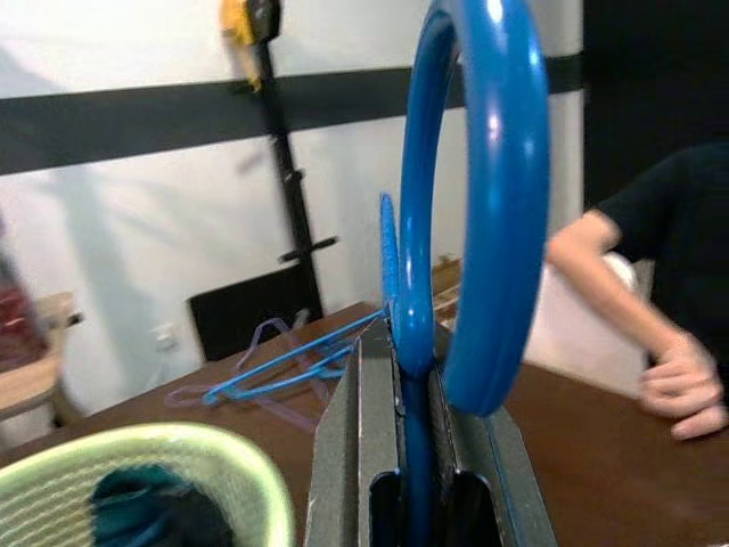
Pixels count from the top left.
**Question:** does the point at (465,424) sit closer to the lens than the point at (668,449) does
Reply YES or NO.
**Answer:** YES

**Question:** Is the point at (464,521) more than 4 cm from where the picture was taken? Reply YES or NO.
**Answer:** YES

**Question:** How far off is the point at (288,384) from whoever took this picture? Report lengths in cm.
**Answer:** 61.6 cm

